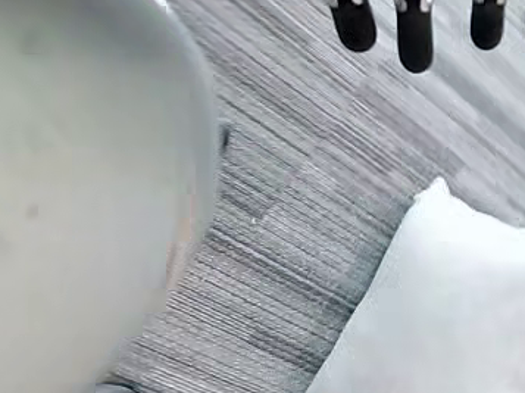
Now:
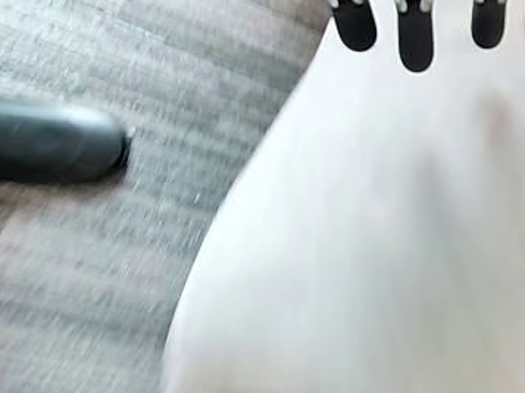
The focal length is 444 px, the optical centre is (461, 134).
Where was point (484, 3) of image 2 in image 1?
on the gripper
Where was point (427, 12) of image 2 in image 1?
on the gripper
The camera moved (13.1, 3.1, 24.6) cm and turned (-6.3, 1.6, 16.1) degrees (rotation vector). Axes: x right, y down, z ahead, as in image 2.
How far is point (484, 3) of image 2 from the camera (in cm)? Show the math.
In image 1: it moves with the camera, so can't triangulate
Depth by eye ≈ 15.8 cm
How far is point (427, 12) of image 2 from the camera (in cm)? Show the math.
In image 1: it moves with the camera, so can't triangulate
Depth by eye ≈ 16.7 cm
